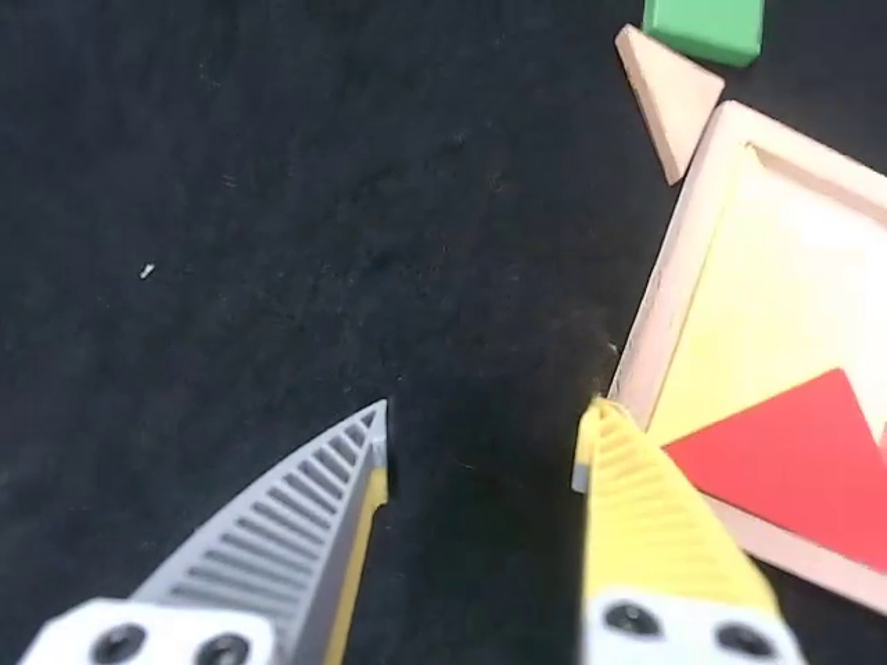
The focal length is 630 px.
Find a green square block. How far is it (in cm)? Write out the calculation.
Location: (718, 31)
Edge pixels: (647, 33), (761, 33)
Apparent size = 761 − 647 = 114 px
Real size ≈ 3.5 cm
Depth = focal length × real size / apparent size = 630 × 3.5 / 114 = 19.3 cm
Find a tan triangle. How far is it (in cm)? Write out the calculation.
Location: (679, 93)
Edge pixels: (641, 107), (720, 77)
Apparent size = √((720 − 641)² + (107 − 77)²) = 85 px
Real size ≈ 2.6 cm
Depth = focal length × real size / apparent size = 630 × 2.6 / 85 = 19.3 cm
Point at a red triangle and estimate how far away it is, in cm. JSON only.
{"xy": [796, 460], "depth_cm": 17.5}
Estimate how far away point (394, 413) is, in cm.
16.5
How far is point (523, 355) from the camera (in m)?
0.17
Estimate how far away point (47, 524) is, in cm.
14.9
